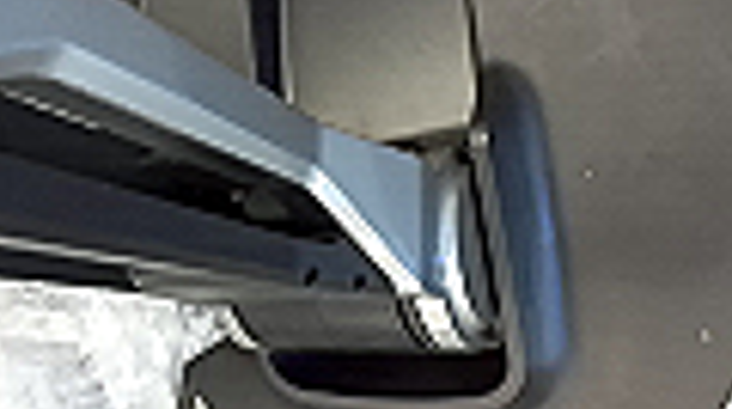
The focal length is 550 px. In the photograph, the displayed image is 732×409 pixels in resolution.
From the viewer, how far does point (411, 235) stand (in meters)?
0.293

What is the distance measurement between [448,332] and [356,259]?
6.8 cm

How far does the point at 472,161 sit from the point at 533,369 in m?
0.133

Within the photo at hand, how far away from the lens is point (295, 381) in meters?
0.427

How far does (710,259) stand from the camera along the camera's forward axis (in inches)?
11.70

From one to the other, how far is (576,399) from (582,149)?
15.4 cm

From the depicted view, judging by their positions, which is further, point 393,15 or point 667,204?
point 393,15

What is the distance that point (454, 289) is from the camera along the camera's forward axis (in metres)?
0.301

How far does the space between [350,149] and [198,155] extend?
9.2 centimetres

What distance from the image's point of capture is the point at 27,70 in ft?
0.452

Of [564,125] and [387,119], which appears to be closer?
[564,125]

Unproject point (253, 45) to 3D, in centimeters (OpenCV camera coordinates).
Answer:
(-9.5, -13.5, 47.4)

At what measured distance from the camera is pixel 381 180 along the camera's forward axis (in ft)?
0.926

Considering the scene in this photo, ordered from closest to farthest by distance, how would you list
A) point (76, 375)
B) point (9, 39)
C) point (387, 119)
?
point (9, 39) → point (387, 119) → point (76, 375)

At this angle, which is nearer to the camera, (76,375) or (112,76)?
(112,76)

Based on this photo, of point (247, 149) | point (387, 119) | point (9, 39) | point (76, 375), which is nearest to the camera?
point (9, 39)

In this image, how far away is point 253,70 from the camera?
473 millimetres

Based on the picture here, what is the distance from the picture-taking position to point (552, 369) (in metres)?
0.333

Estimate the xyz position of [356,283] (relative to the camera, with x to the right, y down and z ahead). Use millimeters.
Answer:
(-4, 42, 297)

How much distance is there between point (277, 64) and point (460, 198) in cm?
25.0

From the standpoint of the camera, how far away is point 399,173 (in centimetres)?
29.4

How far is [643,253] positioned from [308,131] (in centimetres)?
21.0

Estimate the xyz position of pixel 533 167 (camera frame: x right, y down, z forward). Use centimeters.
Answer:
(10.3, -2.2, 32.9)
